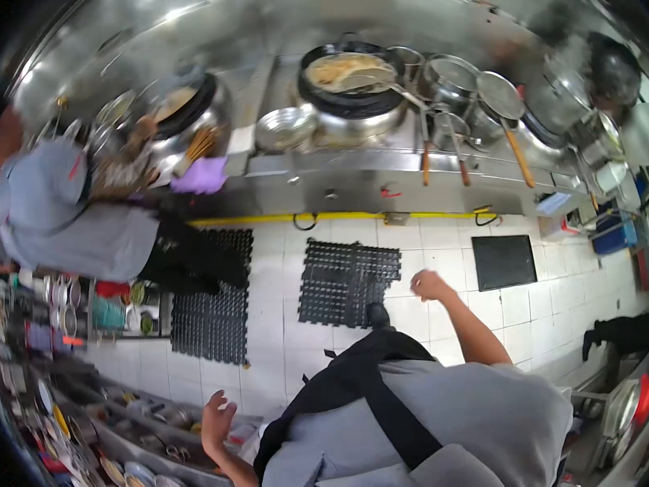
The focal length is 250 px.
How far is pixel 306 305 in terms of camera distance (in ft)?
4.604

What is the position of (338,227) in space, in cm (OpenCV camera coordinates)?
(8.7, -10.0, 153.6)

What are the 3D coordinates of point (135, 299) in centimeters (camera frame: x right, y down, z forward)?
(-113.8, 33.0, 114.7)

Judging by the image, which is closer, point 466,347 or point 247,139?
point 466,347

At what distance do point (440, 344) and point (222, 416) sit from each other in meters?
1.242

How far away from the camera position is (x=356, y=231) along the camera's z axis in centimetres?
153.8

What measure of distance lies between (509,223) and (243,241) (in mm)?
1933

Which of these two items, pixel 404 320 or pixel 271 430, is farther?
pixel 404 320

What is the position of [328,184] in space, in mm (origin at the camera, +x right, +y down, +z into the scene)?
(21, -362, 1516)

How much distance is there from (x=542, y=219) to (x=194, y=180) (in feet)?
7.837

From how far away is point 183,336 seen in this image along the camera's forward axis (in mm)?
1315

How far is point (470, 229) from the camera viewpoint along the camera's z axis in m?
1.480

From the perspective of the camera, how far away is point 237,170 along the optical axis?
83.2 centimetres

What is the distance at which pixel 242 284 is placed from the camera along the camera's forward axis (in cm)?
143.2

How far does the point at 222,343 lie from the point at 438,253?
1.459 meters

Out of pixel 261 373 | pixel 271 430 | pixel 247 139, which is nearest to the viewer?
pixel 271 430

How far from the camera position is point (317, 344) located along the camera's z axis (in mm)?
1331

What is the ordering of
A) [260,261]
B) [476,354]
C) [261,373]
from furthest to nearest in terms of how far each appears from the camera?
[260,261]
[261,373]
[476,354]

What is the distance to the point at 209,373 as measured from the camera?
1261 millimetres

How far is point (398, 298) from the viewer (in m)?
1.392

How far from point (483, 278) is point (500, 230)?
0.408 m

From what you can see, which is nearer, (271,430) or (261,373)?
(271,430)

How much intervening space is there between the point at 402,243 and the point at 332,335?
70.7cm
